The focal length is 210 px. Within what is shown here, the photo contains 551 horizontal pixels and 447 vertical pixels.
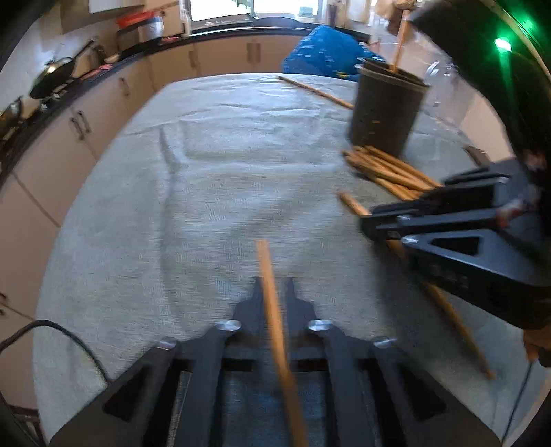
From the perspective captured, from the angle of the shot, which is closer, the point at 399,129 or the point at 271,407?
the point at 271,407

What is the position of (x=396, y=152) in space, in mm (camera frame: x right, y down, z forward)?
(141, -88, 204)

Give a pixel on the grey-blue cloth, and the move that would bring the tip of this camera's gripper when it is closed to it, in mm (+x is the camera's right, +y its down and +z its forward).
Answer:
[207, 172], offset (-62, -88, 55)

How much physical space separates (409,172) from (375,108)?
0.255 feet

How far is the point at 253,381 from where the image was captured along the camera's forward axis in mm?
98

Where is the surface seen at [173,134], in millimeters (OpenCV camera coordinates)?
(-126, -119, 225)

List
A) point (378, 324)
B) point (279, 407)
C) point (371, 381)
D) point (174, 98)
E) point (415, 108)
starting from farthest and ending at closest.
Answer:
point (174, 98) → point (415, 108) → point (378, 324) → point (279, 407) → point (371, 381)

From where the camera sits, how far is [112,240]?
0.465 ft

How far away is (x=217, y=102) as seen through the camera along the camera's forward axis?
0.901 ft

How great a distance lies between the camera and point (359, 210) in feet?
0.527

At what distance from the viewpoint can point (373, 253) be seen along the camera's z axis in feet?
0.476

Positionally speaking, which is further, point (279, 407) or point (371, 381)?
point (279, 407)

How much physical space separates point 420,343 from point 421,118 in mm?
409

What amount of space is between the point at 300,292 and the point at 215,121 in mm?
229

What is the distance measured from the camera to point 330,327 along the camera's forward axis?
0.263 ft

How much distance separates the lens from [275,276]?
0.135m

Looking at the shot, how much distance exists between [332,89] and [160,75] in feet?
4.504

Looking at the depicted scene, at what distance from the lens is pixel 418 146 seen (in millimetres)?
238
